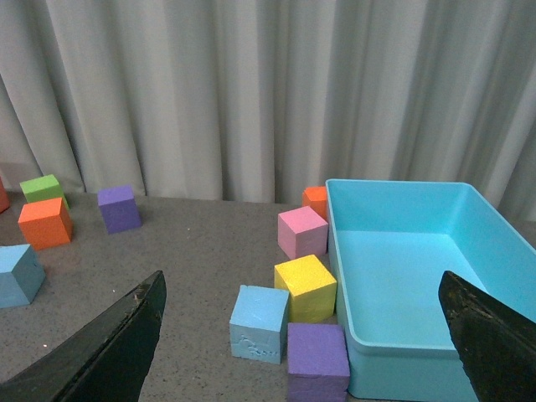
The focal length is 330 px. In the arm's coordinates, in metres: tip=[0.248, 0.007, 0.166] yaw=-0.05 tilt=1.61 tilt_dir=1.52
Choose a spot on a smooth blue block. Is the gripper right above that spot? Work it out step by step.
Smooth blue block: at (260, 318)
Spot straight below the gripper: below the picture
Gap right in the picture ≈ -0.025 m
Gap up in the picture ≈ 0.190 m
Picture right, in the arm's axes = (cos(yaw), sin(yaw)) = (cos(-0.05), sin(-0.05)) = (0.999, -0.050)
Picture up, in the arm's axes = (-sin(yaw), cos(yaw)) = (0.050, 0.999)
Move = gap right · picture right + gap up · picture up = -0.025 · (0.999, -0.050) + 0.190 · (0.050, 0.999) = (-0.015, 0.191) m
Goal = tip + move = (0.248, 0.007) + (-0.015, 0.191) = (0.233, 0.198) m
Distance to move = √((-0.015)² + 0.191²) = 0.192 m
Lined up (within 0.02 m)? 0.192 ≥ 0.02, so no
